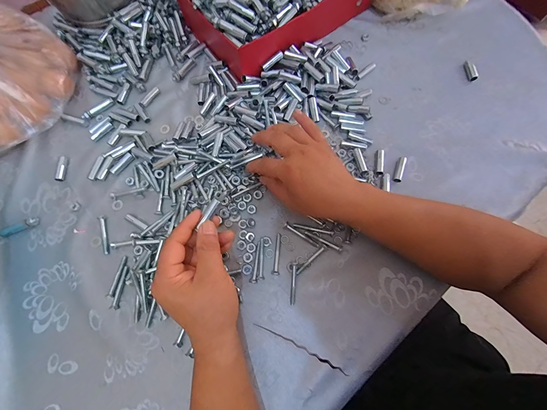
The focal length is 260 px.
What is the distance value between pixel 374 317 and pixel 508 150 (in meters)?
0.334

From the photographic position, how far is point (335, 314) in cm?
33.2

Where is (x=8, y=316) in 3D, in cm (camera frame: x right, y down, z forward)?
(-35.1, 14.7, 33.9)

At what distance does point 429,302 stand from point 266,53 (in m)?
0.439

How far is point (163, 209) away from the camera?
14.82 inches

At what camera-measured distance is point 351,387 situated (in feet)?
1.012

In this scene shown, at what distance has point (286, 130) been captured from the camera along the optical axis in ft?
1.116

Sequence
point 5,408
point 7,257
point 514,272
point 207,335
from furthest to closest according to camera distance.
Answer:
point 7,257
point 5,408
point 514,272
point 207,335

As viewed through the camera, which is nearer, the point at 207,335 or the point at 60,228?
the point at 207,335

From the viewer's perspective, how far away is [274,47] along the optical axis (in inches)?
16.32

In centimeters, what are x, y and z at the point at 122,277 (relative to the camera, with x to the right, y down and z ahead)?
(-20.3, 9.8, 34.5)

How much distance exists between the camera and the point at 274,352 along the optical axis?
0.319m

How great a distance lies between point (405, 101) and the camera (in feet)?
1.409

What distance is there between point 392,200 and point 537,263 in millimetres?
152

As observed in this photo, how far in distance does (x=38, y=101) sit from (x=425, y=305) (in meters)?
0.630

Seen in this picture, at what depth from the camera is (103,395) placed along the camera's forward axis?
309 millimetres

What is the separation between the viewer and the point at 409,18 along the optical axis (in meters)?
0.473

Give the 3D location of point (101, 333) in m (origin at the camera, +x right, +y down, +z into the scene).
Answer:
(-0.222, 0.166, 0.331)

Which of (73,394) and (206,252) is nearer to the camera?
(206,252)

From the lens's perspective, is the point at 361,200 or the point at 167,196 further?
the point at 167,196

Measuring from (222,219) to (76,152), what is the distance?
0.262 m

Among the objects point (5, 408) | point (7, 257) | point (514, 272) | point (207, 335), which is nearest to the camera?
point (207, 335)

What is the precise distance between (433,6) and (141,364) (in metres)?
0.699
